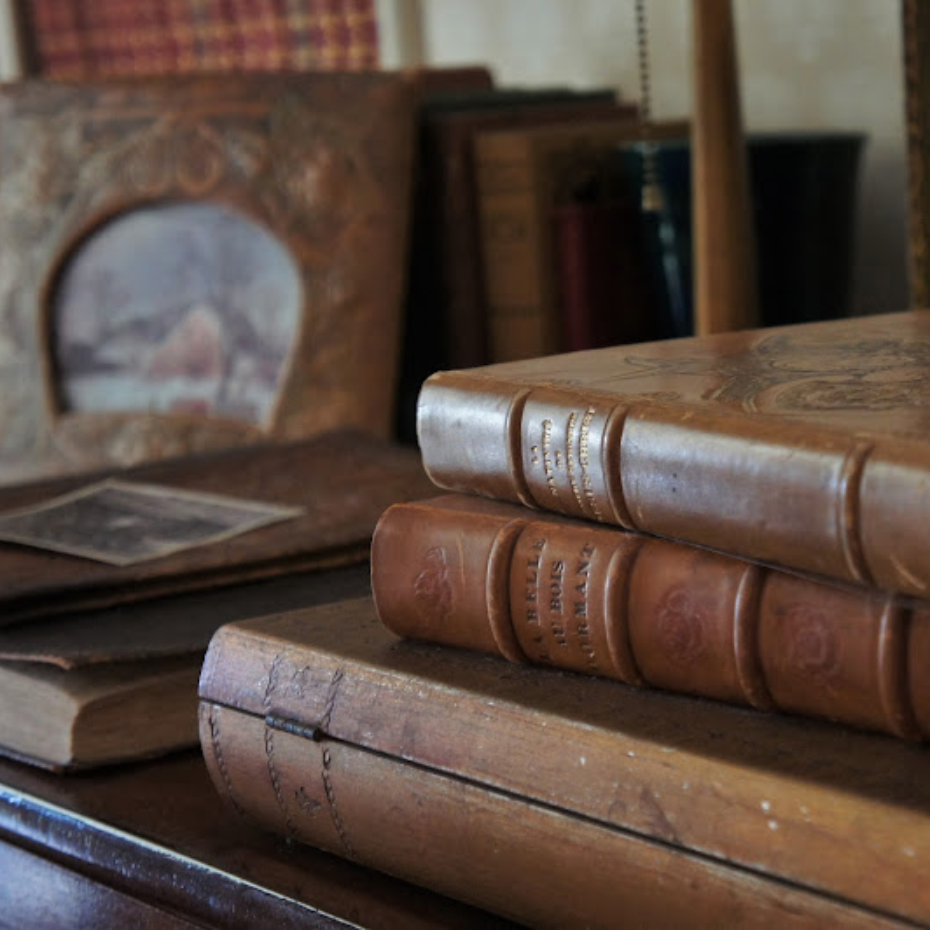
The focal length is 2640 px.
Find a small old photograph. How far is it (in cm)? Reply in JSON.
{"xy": [177, 315], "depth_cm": 138.6}
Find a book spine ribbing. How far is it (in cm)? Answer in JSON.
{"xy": [832, 658], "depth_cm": 71.0}
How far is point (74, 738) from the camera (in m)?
0.876
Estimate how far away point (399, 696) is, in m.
0.775
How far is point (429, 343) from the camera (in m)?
1.394
